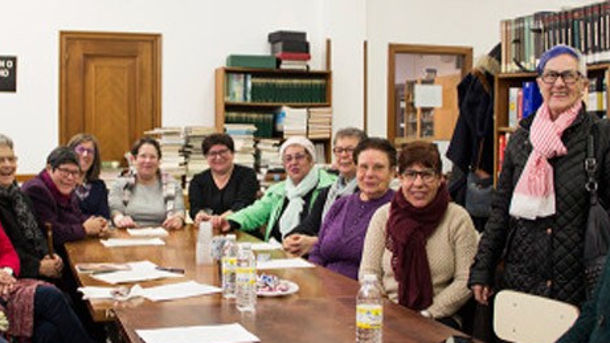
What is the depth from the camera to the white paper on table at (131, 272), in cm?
360.0
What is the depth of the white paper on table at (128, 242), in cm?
477.3
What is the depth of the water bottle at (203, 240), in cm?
396.5
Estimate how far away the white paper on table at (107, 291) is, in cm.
314.6
